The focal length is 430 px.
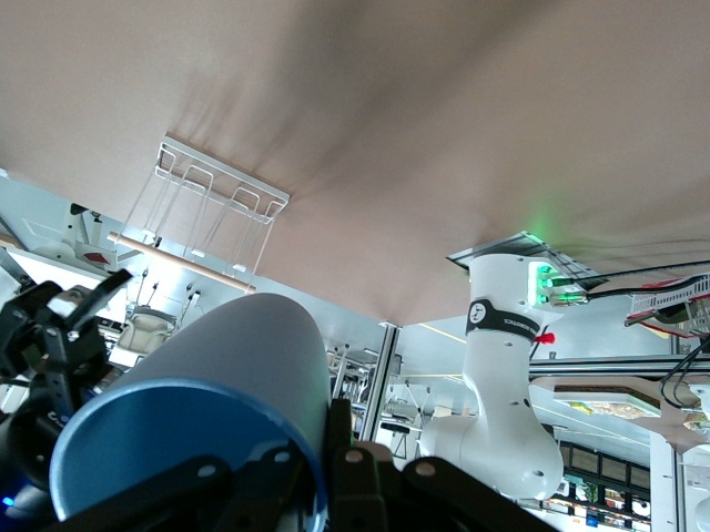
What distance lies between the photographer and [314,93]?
52.2 centimetres

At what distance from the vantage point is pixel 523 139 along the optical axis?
50.7cm

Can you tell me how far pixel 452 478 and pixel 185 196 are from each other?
0.862 m

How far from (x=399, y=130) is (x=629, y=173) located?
0.284m

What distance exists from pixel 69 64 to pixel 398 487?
707 millimetres

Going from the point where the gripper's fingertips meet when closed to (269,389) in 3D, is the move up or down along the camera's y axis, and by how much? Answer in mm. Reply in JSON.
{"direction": "up", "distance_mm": 26}

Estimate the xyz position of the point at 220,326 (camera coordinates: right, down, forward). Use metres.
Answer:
(-0.047, 0.020, 0.147)

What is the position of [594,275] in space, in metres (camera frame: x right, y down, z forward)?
(0.423, 0.014, 0.764)

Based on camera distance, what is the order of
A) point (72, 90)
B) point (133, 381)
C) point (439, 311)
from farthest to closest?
point (439, 311) > point (72, 90) > point (133, 381)

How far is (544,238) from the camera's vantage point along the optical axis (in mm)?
700

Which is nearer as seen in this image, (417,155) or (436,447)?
(417,155)

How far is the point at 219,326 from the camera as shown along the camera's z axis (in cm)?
14.7

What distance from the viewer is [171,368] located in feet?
0.375

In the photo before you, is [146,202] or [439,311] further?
[439,311]

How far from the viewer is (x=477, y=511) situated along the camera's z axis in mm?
93

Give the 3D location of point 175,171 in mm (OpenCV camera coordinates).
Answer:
(-332, -176, 781)

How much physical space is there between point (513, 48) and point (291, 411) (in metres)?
0.411

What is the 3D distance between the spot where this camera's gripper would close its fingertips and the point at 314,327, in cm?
4.3

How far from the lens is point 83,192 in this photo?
100.1cm

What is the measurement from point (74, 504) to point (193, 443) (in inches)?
1.97

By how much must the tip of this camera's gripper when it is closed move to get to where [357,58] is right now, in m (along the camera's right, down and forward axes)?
(0.011, -0.284, 0.293)

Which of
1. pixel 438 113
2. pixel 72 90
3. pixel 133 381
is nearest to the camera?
pixel 133 381

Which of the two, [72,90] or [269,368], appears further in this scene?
[72,90]

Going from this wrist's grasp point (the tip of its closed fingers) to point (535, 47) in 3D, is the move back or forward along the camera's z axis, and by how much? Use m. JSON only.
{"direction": "forward", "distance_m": 0.231}

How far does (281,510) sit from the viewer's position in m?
0.092

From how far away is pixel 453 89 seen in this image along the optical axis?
1.521 ft

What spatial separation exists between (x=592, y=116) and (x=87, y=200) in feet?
3.559
